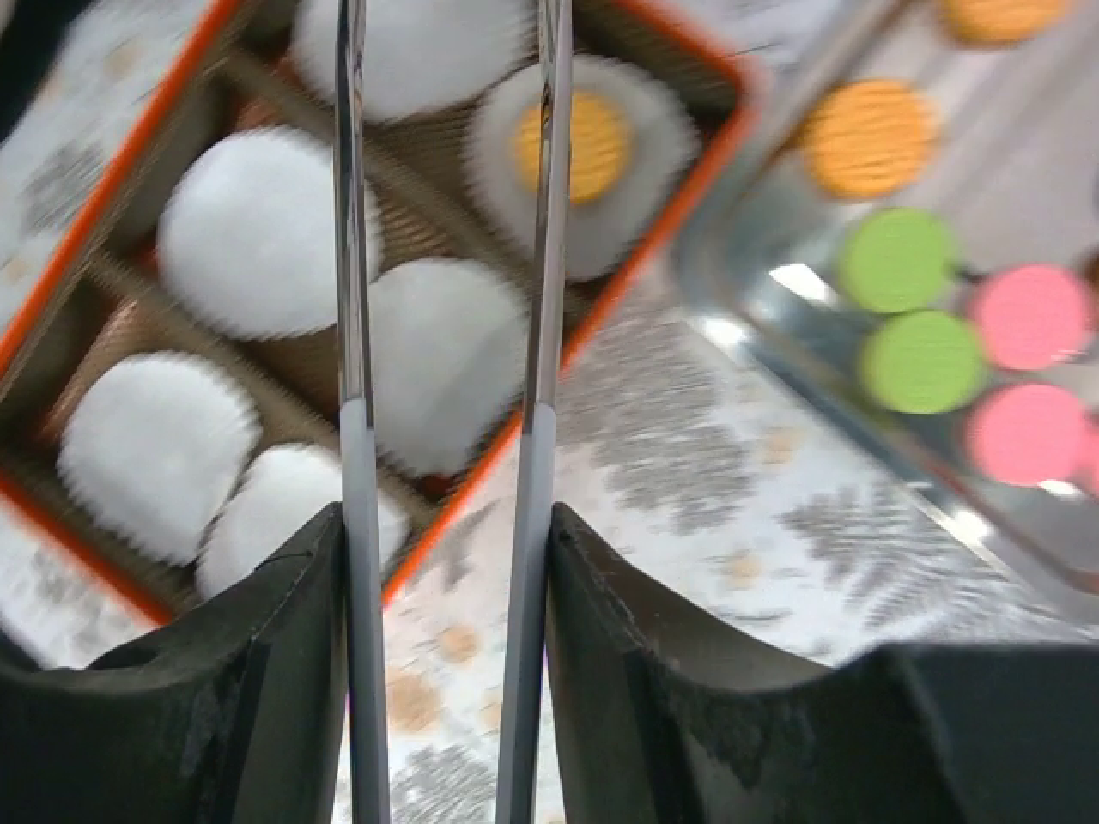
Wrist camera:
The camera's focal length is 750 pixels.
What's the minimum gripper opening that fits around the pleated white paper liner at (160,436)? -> About 88 millimetres.
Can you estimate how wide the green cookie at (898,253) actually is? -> About 47 millimetres.
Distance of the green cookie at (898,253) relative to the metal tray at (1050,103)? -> About 90 millimetres.
